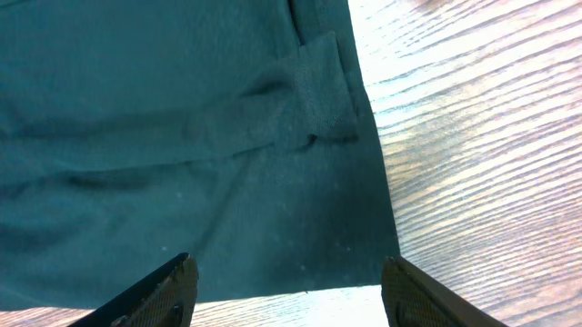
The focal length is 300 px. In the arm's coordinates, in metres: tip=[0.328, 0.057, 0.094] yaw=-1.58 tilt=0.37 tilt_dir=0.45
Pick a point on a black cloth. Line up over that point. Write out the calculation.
Black cloth: pixel (191, 144)
Spot straight below the gripper: (314, 202)
Gap right in the picture ≈ -0.082 m
Gap up in the picture ≈ 0.036 m
Picture right, in the arm's axes = (cos(yaw), sin(yaw)) = (cos(-1.58), sin(-1.58)) = (-0.009, -1.000)
Picture up, in the arm's axes = (-sin(yaw), cos(yaw)) = (1.000, -0.009)
Move = gap right * picture right + gap up * picture up = -0.082 * (-0.009, -1.000) + 0.036 * (1.000, -0.009) = (0.037, 0.082) m
Target = tip + move = (0.328, 0.057) + (0.037, 0.082) = (0.365, 0.139) m
Distance to move = sqrt(0.037^2 + 0.082^2) = 0.090 m
Lined up already (within 0.02 m)? 0.090 >= 0.02, so no
